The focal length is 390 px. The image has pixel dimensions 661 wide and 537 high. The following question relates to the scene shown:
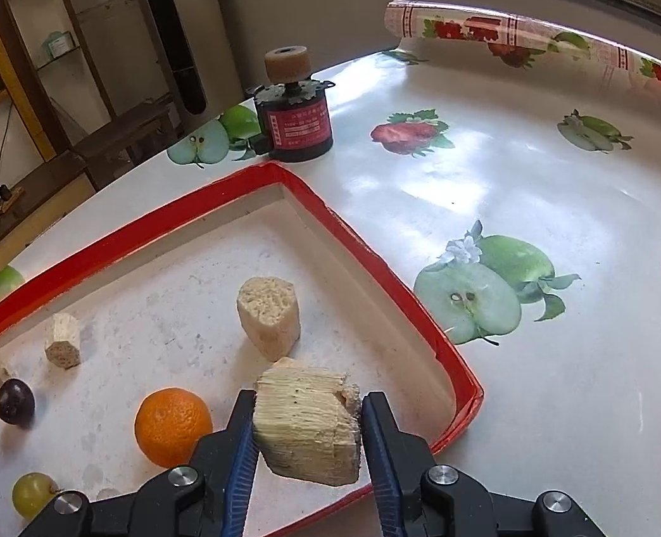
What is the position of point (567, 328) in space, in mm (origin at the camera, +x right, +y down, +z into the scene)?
(125, 29, 176)

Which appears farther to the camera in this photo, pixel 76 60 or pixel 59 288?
pixel 76 60

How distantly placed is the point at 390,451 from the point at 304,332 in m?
0.112

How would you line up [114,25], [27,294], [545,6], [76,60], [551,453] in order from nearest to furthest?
[551,453] < [27,294] < [545,6] < [76,60] < [114,25]

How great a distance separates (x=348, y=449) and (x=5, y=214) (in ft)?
6.354

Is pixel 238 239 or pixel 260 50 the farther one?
pixel 260 50

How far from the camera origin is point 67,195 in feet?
4.602

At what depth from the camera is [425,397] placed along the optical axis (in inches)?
6.41

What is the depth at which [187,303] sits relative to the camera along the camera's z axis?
21.7cm

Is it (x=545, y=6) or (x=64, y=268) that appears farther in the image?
(x=545, y=6)

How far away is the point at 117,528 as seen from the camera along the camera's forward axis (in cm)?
5.6

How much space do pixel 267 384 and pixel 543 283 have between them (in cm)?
16.8

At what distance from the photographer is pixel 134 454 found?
0.155 meters

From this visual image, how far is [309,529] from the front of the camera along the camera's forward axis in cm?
13.0

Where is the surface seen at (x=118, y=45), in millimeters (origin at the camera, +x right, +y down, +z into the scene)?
(-1072, -1196, 1567)

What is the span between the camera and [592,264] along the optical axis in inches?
7.99

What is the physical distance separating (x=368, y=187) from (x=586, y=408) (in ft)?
0.659

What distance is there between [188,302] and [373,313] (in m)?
0.107

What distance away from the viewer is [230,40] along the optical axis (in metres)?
1.805

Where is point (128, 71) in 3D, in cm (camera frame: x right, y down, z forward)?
(-103.4, -106.8, 166.7)

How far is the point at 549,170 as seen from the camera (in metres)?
0.271

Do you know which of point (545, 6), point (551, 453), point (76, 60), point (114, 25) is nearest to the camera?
point (551, 453)

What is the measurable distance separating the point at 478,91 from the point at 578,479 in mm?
391
